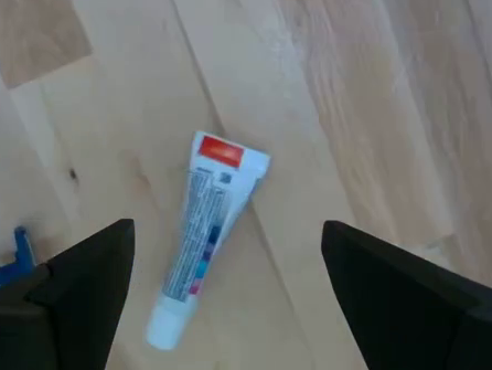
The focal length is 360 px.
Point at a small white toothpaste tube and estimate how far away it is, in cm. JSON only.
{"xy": [228, 166], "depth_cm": 16.4}
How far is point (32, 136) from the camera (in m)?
0.175
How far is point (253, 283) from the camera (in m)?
0.184
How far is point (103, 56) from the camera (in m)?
0.167
